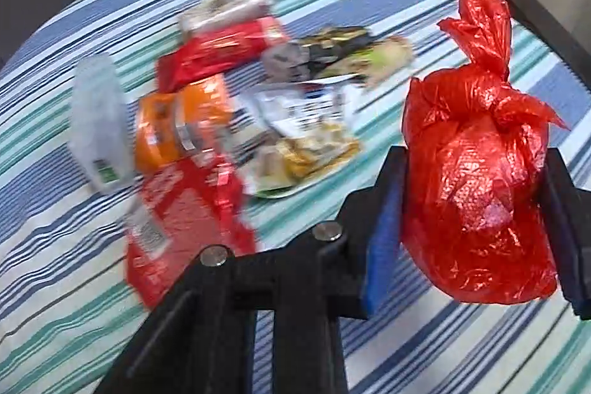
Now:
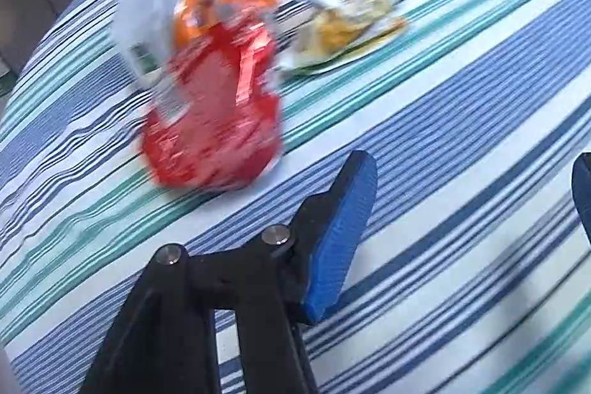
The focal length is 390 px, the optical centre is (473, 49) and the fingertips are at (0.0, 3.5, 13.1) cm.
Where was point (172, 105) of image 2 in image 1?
[152, 239]
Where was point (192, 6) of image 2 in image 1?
[150, 121]
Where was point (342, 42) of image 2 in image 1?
[304, 170]
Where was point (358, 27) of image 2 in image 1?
[319, 158]
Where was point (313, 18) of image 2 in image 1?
[273, 141]
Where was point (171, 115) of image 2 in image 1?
[153, 249]
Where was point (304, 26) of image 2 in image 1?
[265, 150]
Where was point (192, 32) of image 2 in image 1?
[155, 152]
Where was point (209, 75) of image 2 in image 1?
[186, 213]
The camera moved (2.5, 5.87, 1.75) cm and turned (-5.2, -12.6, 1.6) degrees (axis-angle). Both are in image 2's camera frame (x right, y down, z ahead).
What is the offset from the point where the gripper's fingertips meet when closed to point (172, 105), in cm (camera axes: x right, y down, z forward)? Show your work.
Match in image 1: (152, 239)
Lens distortion: too large to triangulate
Depth ≈ 15.2 cm
Right of the camera ≈ -15.2 cm
Down from the camera ≈ 2.8 cm
Offset = (right, down, depth) − fingertips = (-15.2, 2.8, 15.2) − (0.0, 3.5, 13.1) = (-15.2, -0.7, 2.1) cm
Between the fingers? no
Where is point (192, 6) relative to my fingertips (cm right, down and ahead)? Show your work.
Match in image 1: (150, 121)
Lens distortion: too large to triangulate
Depth ≈ 20.2 cm
Right of the camera ≈ -18.0 cm
Down from the camera ≈ -2.8 cm
Offset = (right, down, depth) − fingertips = (-18.0, -2.8, 20.2) − (0.0, 3.5, 13.1) = (-18.0, -6.3, 7.1) cm
Between the fingers? no
